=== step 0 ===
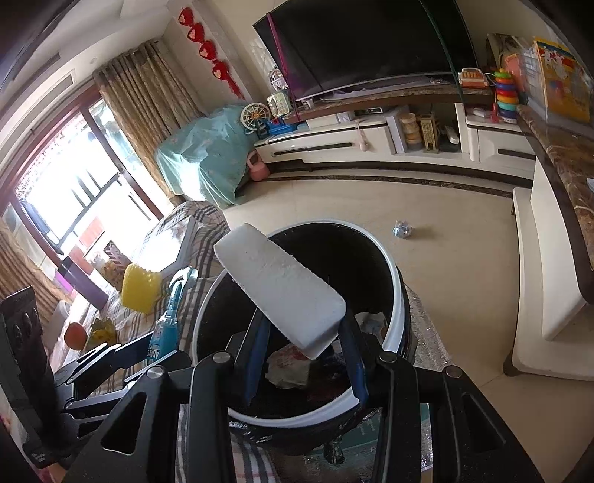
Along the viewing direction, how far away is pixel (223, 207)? ~1.821 metres
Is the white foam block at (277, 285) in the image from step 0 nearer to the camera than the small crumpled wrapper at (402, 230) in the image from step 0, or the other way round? The white foam block
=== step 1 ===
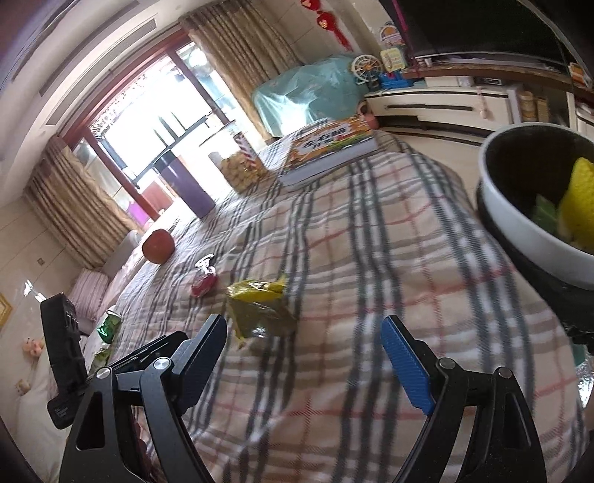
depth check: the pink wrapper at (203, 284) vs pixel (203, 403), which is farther The pink wrapper at (203, 284)
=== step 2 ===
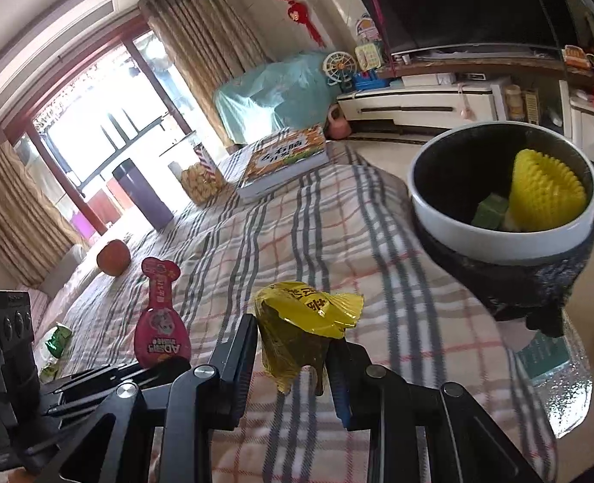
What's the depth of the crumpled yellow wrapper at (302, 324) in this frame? ~0.088 metres
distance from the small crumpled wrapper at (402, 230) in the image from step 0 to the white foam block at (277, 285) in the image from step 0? ~0.816 metres
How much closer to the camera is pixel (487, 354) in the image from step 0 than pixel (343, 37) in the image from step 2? 1.196 metres
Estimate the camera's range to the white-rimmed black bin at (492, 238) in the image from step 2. ~0.141 metres
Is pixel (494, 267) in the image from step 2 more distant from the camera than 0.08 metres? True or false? True
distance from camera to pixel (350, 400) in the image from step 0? ~0.114 metres
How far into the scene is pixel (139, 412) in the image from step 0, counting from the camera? ~0.046 metres
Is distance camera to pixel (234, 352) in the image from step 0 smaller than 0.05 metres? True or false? False
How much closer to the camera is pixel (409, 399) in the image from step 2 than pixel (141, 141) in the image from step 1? 2.698 metres
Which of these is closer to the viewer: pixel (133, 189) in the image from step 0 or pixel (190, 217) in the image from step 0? Pixel (190, 217) in the image from step 0
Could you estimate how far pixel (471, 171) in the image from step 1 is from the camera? ~0.822 metres
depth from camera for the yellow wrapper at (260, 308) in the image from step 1 ~0.148 metres
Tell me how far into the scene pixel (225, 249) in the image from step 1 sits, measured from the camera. ~0.329 metres
